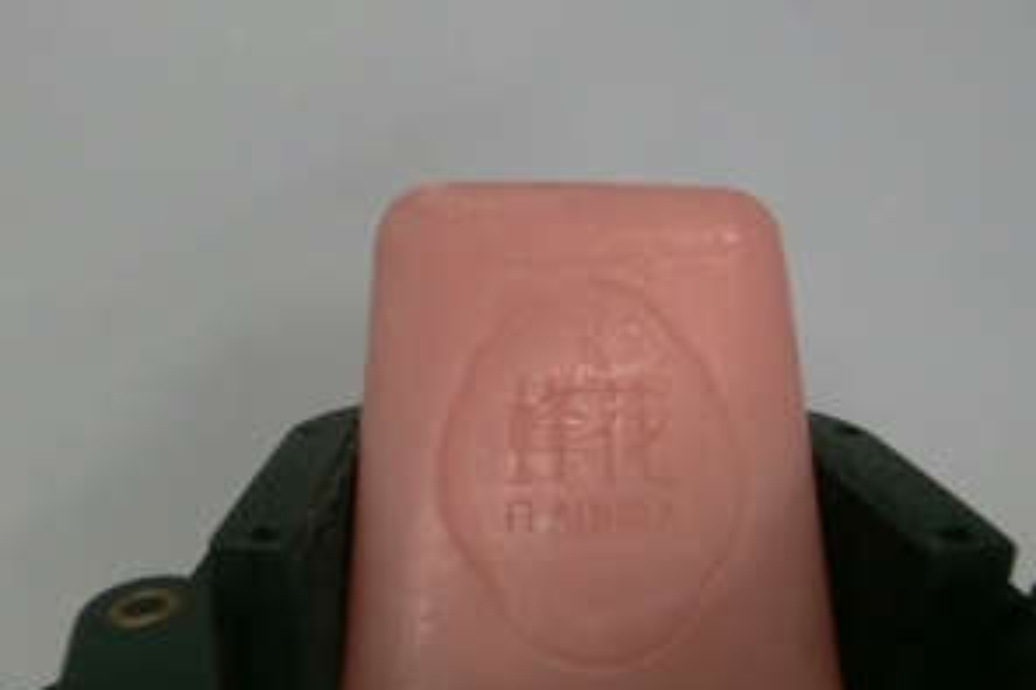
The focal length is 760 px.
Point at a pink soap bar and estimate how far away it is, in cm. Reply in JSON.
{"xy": [596, 681], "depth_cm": 7.4}
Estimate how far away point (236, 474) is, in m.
0.167
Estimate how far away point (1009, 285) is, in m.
0.196
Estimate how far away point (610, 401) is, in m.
0.082
